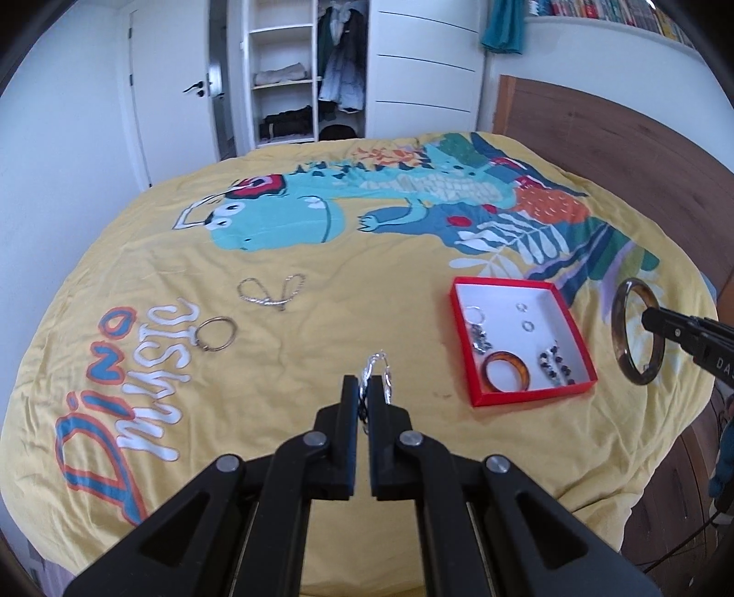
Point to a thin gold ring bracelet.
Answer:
(216,334)

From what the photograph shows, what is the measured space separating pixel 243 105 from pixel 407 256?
1.38 metres

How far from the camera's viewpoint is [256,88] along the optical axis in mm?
1133

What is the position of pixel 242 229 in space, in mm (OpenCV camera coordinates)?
(-277, -184, 588)

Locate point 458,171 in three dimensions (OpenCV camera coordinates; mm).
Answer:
(351, -510, 913)

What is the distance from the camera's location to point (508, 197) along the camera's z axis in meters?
0.74

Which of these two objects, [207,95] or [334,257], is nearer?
[334,257]

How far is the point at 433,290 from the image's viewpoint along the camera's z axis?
0.46m

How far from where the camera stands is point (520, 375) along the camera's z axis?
0.35 metres

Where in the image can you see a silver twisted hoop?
[376,374]

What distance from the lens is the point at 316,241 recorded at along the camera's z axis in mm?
549

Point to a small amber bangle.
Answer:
(507, 371)

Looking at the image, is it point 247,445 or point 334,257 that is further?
point 334,257

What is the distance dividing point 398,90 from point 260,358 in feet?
5.29

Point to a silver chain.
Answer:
(269, 301)

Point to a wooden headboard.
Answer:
(597, 138)

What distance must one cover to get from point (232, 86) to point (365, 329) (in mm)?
1981

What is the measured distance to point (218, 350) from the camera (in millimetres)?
367

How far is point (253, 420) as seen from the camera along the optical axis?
294 mm

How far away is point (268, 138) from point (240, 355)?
1.59 m

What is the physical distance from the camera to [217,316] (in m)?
0.41

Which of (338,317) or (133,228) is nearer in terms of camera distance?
(338,317)

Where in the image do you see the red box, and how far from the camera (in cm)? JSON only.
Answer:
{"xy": [578, 338], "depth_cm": 35.2}
